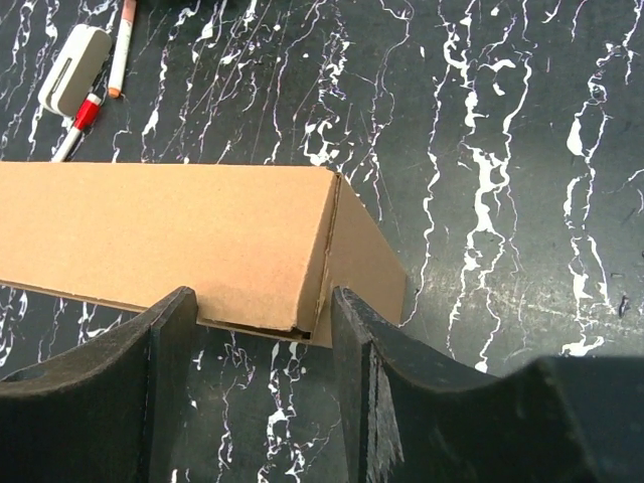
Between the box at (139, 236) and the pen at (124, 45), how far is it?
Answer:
About 15.4 in, straight-line.
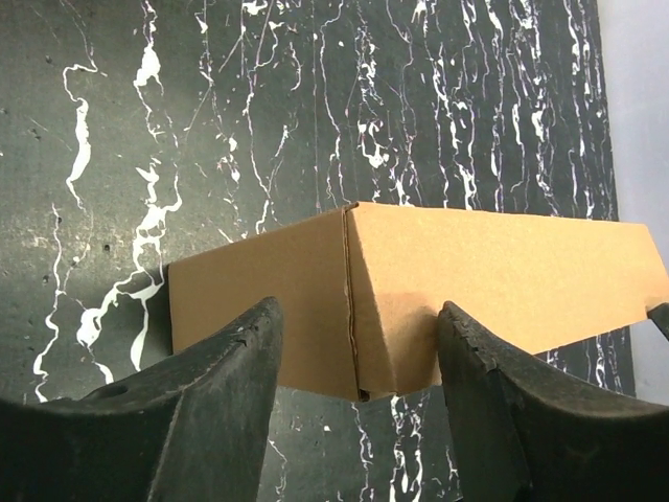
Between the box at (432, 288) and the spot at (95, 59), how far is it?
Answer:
About 9.7 in, straight-line.
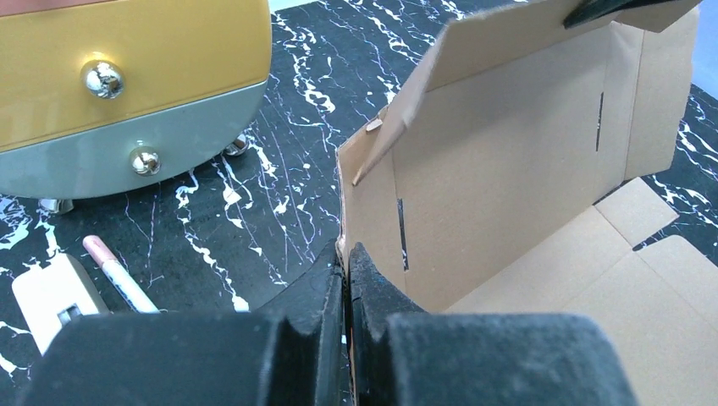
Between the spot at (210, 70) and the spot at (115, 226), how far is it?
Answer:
About 6.3 in, straight-line.
